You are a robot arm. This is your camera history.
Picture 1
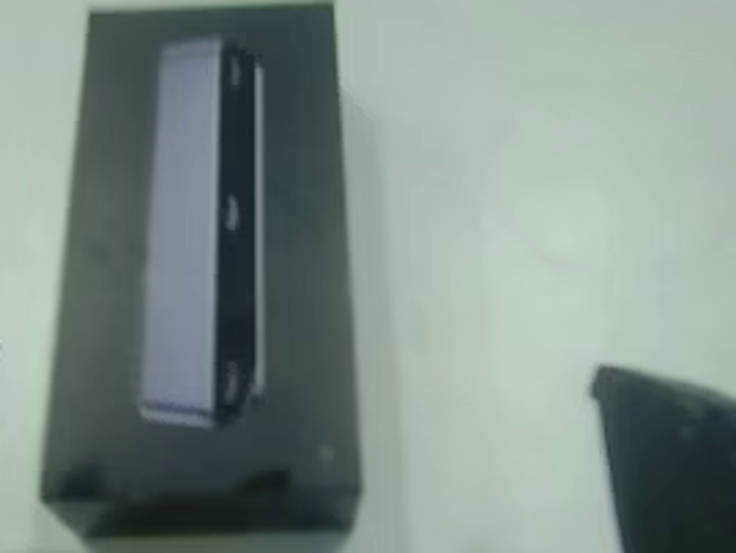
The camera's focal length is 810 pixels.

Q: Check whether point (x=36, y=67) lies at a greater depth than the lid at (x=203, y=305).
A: yes
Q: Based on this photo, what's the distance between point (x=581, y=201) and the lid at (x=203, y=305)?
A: 9.0 centimetres
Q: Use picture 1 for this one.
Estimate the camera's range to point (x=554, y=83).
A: That's 20.8 centimetres.
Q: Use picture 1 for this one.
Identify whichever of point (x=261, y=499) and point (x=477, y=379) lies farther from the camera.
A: Point (x=477, y=379).
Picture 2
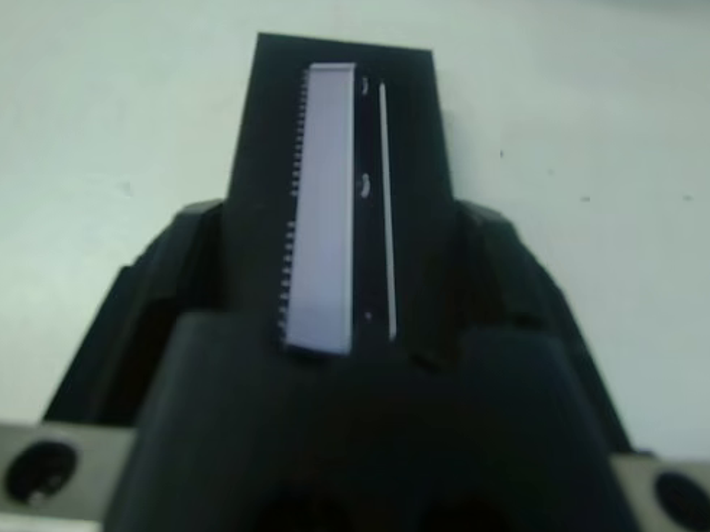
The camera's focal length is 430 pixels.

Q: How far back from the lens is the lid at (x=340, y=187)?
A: The camera is 9.8 centimetres from the lid at (x=340, y=187).
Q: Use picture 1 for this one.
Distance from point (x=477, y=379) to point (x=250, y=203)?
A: I get 5.8 centimetres.
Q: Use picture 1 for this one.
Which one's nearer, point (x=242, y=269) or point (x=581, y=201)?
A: Point (x=242, y=269).
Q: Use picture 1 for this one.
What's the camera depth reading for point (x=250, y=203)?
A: I'd estimate 16.2 centimetres.
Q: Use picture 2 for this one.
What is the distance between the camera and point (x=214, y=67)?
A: About 13.9 centimetres.
